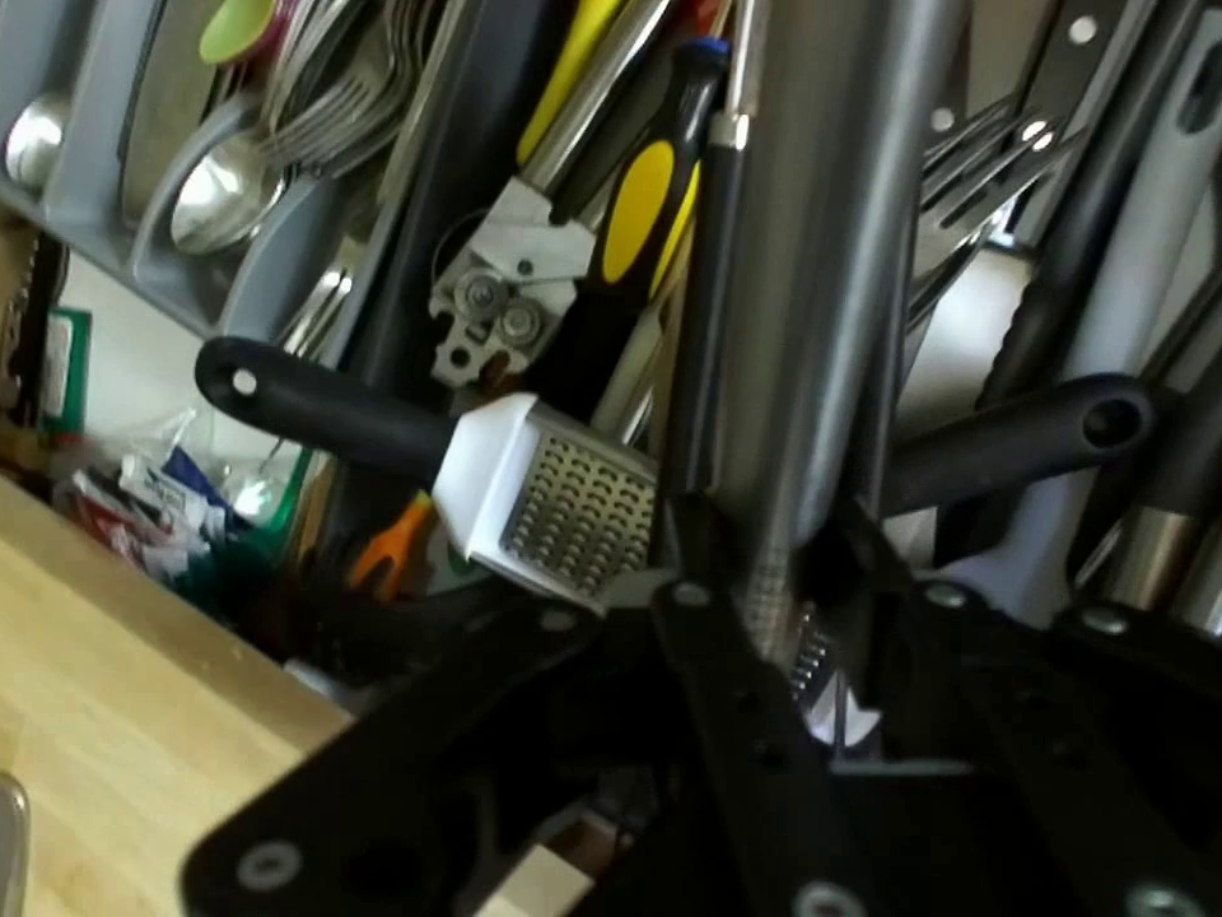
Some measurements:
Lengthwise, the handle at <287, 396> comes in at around 3.4 inches.
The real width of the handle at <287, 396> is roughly 1.0 inches.
